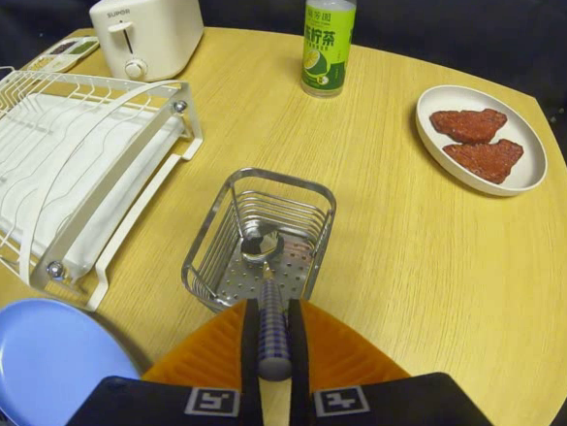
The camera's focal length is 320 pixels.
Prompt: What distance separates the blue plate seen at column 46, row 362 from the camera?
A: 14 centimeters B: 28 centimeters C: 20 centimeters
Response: C

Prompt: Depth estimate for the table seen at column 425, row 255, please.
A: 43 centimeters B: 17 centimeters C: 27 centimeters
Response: C

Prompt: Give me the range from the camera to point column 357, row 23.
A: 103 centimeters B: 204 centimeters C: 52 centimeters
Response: C

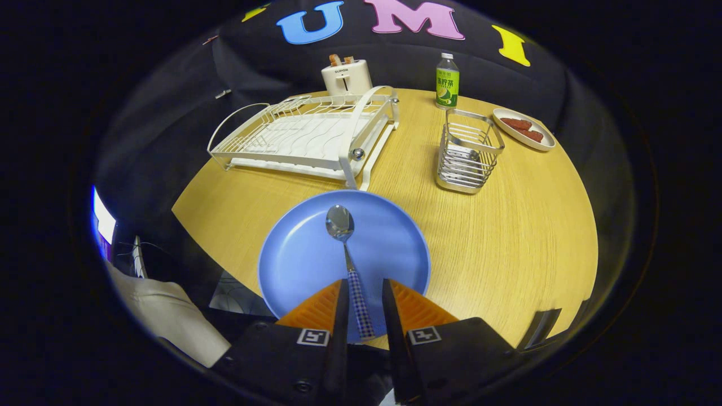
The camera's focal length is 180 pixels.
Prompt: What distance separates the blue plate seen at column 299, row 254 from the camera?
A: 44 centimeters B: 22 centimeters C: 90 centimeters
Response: B

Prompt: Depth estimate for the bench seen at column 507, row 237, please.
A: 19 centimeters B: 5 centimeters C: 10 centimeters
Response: A

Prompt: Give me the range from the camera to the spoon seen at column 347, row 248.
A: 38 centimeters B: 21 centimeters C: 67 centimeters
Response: B

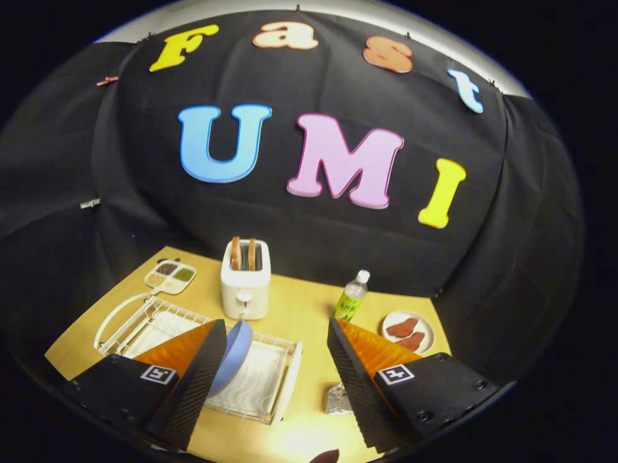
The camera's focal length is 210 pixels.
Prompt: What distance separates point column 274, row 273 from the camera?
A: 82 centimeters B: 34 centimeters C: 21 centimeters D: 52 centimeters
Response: A

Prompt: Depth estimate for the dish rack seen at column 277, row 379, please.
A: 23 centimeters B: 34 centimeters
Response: B

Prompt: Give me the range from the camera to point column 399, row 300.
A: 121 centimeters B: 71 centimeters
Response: B

